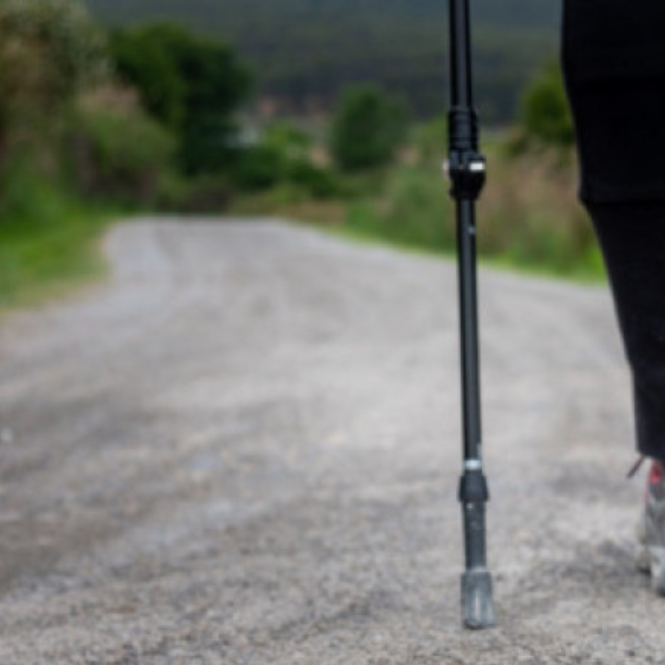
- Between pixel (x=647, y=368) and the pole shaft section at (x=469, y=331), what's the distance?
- about 0.4 feet
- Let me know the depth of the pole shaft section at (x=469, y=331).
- about 4.1 feet
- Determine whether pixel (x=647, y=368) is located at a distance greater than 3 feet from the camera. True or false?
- true
